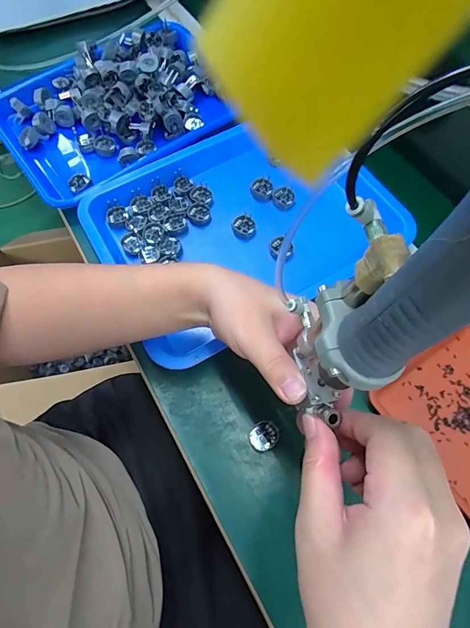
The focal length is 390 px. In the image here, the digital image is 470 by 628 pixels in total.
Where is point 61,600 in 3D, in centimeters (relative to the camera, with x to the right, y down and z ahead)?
(-12.5, 20.6, 28.3)

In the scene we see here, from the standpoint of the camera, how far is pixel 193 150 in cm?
50.8

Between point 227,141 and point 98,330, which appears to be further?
point 227,141

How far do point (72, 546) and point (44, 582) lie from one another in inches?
1.60

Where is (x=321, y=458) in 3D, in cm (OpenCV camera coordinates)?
(4.8, 8.0, 22.0)

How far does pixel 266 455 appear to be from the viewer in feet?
1.22

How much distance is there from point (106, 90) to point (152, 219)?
0.715 ft

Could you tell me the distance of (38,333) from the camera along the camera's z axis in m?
0.34

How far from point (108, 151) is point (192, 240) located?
0.627ft

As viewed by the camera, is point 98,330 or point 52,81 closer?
point 98,330

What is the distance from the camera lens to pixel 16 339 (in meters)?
0.34

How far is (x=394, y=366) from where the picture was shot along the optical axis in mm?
173

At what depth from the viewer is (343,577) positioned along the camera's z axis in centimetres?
17.9

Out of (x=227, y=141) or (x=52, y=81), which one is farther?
(x=52, y=81)

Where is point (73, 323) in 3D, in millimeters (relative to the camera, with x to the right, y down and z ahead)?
(-143, 8, 349)

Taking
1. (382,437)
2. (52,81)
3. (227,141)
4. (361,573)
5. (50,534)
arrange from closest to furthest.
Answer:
(361,573) < (382,437) < (50,534) < (227,141) < (52,81)

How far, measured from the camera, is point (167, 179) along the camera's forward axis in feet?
1.63

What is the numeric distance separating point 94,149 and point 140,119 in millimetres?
75

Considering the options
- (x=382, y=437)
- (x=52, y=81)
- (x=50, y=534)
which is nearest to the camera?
(x=382, y=437)

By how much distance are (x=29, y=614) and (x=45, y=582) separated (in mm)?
20

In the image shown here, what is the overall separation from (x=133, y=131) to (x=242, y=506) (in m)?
0.49

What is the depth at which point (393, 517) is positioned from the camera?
174mm

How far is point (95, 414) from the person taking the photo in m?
0.52
